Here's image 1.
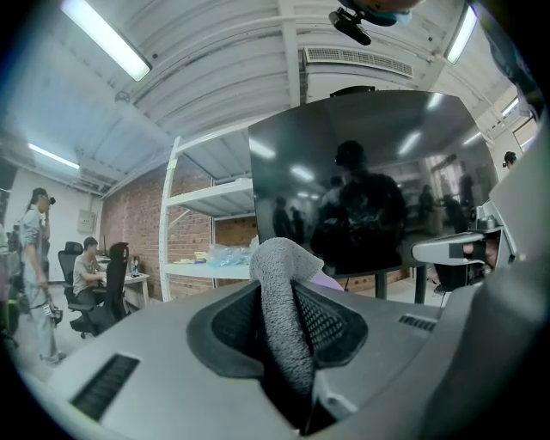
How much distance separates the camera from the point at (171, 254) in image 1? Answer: 133.1 cm
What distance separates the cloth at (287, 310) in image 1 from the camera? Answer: 9.2 cm
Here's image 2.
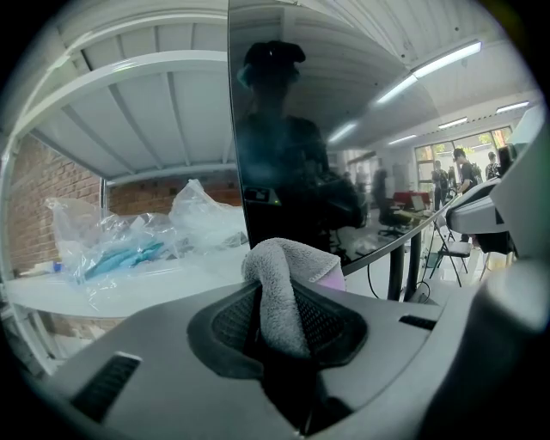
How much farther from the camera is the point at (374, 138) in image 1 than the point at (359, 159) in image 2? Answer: 20.9 cm
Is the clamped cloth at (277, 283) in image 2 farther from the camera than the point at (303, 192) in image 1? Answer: no
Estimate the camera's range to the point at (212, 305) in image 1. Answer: 7.1 cm
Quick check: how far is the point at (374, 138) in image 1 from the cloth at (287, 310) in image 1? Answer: 54.3 cm
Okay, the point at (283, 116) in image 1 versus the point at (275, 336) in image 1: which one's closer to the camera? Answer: the point at (275, 336) in image 1
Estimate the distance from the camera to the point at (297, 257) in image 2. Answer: 11.6 cm
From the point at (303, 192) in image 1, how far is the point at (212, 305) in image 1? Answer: 41.8 cm
